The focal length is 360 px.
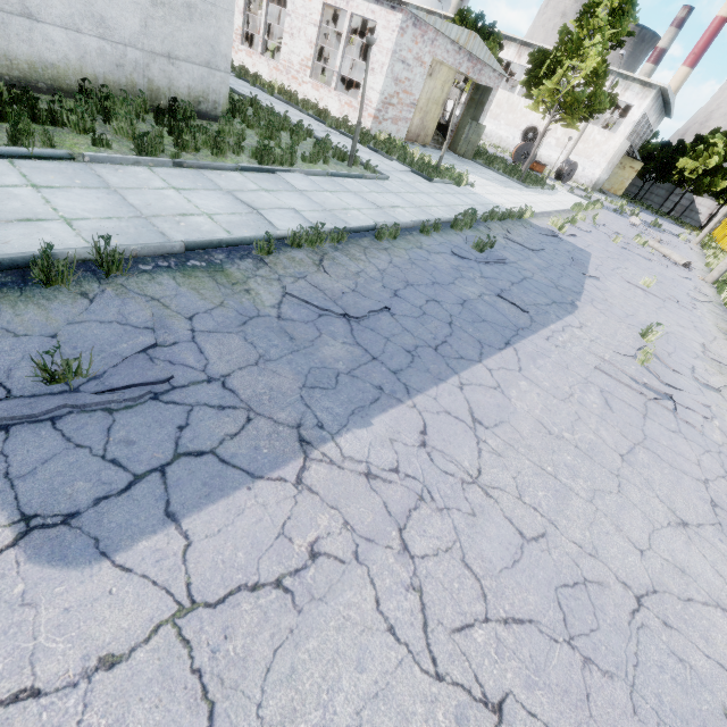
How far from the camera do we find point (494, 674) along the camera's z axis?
246cm

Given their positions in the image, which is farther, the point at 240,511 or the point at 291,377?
the point at 291,377

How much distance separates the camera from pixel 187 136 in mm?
8086

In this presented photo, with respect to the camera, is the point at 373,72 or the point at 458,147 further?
the point at 458,147

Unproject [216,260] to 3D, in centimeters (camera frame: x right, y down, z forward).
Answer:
(-211, -147, 520)

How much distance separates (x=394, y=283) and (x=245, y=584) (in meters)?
5.23

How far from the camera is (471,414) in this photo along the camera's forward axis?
4457 mm

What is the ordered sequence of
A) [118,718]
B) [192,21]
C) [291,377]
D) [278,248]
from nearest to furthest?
[118,718] → [291,377] → [278,248] → [192,21]

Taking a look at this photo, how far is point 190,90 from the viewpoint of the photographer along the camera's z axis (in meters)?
9.98

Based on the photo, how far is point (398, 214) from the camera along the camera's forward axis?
32.4 feet

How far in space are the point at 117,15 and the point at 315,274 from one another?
8.22 metres

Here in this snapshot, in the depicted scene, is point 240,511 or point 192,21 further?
point 192,21

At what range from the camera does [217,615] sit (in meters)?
2.22

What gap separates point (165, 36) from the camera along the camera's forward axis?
29.2 ft

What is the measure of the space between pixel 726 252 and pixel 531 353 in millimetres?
41056

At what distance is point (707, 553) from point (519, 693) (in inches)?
122

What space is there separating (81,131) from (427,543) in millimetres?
9364

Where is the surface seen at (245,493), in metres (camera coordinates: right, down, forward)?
(-0.92, 1.01, 2.83)

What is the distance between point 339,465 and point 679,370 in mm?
8348

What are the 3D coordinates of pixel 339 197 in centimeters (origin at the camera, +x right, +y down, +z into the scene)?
(-63, -427, 933)

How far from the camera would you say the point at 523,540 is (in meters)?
3.33

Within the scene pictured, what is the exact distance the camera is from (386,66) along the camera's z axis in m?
17.2

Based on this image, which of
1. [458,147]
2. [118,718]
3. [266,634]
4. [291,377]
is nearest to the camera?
[118,718]
